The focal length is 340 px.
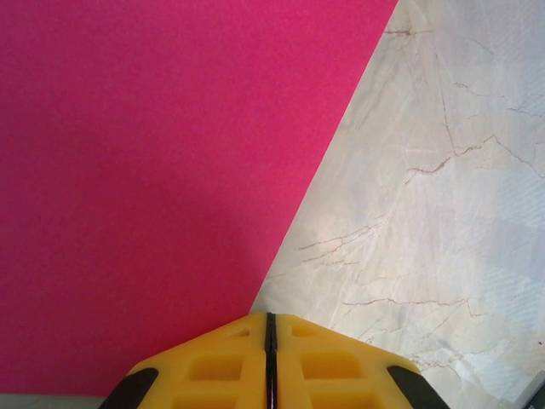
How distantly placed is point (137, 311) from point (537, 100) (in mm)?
217

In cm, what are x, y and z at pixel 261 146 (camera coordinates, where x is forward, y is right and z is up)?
(8.0, -0.1, 1.4)

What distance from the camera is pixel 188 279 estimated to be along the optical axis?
7.6 cm

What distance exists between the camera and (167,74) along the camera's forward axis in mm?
64

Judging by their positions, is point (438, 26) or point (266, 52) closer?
point (266, 52)

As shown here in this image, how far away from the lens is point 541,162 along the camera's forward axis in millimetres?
201

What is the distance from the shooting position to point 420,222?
13.2cm

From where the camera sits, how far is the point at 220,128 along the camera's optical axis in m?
0.073

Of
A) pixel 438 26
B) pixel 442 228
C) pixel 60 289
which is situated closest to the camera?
pixel 60 289

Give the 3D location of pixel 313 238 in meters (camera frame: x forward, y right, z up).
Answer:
(0.098, 0.013, -0.010)

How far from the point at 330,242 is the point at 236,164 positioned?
0.042 m

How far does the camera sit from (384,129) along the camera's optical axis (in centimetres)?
10.7

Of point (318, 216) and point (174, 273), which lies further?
point (318, 216)

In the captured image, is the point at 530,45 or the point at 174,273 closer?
the point at 174,273

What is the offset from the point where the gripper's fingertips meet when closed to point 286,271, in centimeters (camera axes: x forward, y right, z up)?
(0.2, 0.5, 1.7)

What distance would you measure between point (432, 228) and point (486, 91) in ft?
0.210

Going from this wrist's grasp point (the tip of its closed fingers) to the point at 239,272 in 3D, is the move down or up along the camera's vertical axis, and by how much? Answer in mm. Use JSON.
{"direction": "up", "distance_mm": 18}

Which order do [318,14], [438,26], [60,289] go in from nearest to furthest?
[60,289]
[318,14]
[438,26]

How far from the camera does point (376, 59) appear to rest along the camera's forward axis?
98 mm

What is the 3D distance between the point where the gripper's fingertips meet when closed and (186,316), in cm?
2.6

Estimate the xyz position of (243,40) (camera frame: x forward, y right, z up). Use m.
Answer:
(0.072, -0.005, 0.036)

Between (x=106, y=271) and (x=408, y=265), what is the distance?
112 millimetres

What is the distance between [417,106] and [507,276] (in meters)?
0.159

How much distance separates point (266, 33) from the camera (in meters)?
0.075

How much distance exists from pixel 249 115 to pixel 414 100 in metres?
0.067

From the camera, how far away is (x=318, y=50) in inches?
3.33

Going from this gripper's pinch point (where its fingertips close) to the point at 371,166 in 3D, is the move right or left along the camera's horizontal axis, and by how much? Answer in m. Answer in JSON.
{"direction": "right", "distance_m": 0.033}
